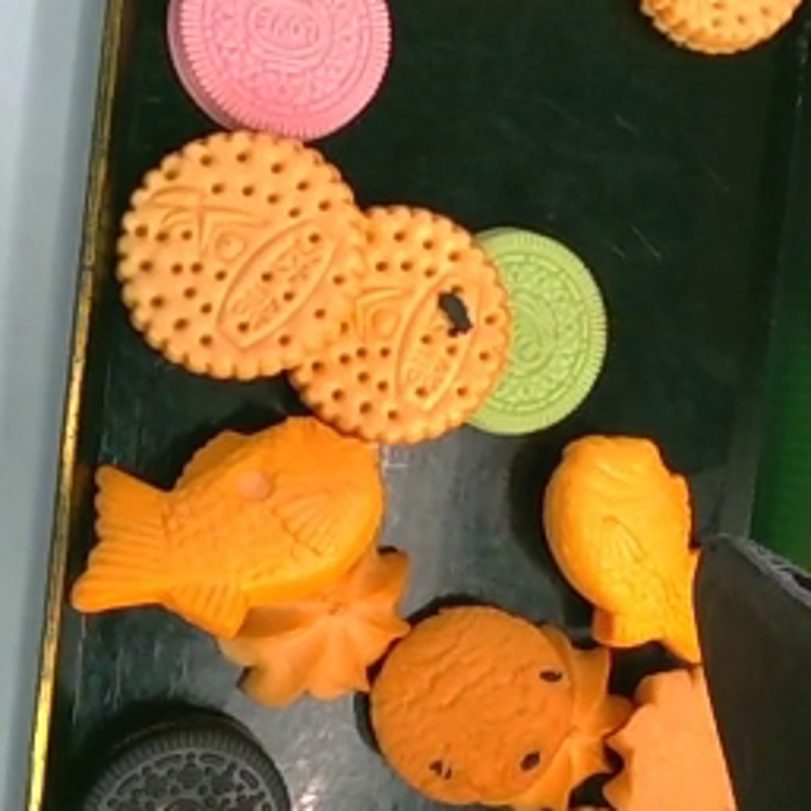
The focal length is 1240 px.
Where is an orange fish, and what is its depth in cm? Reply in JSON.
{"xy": [269, 509], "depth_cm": 23.5}
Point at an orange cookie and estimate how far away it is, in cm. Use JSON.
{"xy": [418, 358], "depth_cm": 24.9}
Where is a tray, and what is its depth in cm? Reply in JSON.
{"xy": [711, 184], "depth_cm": 29.4}
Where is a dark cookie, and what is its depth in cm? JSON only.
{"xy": [187, 809], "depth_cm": 24.5}
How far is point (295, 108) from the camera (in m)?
0.25
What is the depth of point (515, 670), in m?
0.27
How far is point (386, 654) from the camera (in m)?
0.27
